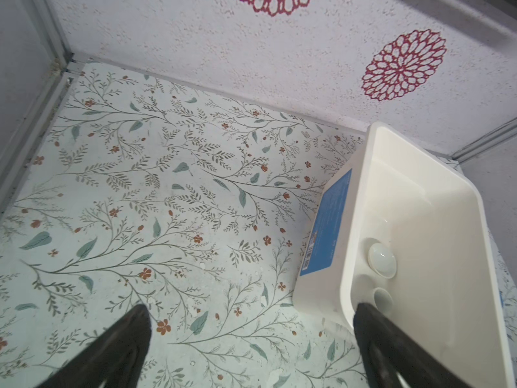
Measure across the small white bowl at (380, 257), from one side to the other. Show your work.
Physical size ≈ 5.8 cm
Edge pixels: (374, 271), (390, 250)
Size in the image = √((390 − 374)² + (271 − 250)²) = 26 px
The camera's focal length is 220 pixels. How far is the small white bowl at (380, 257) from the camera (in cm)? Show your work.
Depth = focal length × physical size / size in the image = 220 × 5.8 / 26 = 49.1 cm
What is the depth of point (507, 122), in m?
0.655
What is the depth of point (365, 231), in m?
0.495
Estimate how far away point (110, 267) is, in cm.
32.0
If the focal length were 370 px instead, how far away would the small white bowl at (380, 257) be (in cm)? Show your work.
Depth = focal length × physical size / size in the image = 370 × 5.8 / 26 = 82.5 cm
